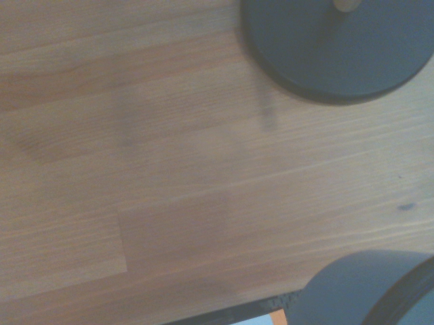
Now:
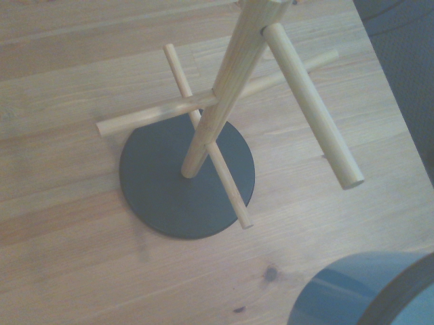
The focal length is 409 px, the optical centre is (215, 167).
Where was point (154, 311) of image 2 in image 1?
[284, 197]
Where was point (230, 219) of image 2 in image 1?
[405, 74]
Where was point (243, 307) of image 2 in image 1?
[412, 204]
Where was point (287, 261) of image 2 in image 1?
out of view
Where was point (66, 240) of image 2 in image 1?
[165, 93]
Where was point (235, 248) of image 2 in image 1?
[404, 121]
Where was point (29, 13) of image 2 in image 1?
out of view
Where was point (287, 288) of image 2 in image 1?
out of view
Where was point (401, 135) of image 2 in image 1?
out of view
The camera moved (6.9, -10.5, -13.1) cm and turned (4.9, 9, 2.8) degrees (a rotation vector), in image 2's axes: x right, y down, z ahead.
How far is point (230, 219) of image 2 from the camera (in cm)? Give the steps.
Same point in image 1: (405, 74)
Lens distortion: small
With the camera's turn undone = (405, 74) rotated by (-4.9, -9, -2.8) degrees = (326, 107)
Shift in y = 107 − 219 = -112 px
Pixels from centre = 107 − 167 = -60 px
Depth = (focal length × move down − pixels from centre × move ahead) / shift = (409 × (-10.5) − (-60) × (-13.1)) / (-112) = (-4294.5 − 786) / (-112) = -5080.5 / (-112) = 45.4 cm
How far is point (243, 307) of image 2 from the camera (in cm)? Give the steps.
Same point in image 1: (412, 204)
Lens distortion: small
With the camera's turn undone = (412, 204) rotated by (-4.9, -9, -2.8) degrees = (342, 229)
Shift in x = 342 − 243 = 99 px
Pixels from centre = 342 − 215 = 127 px
Depth = (focal length × move right − pixels from centre × move ahead) / shift = (409 × 6.9 − 127 × (-13.1)) / 99 = (2822.1 − (-1663.7)) / 99 = 4485.8 / 99 = 45.3 cm
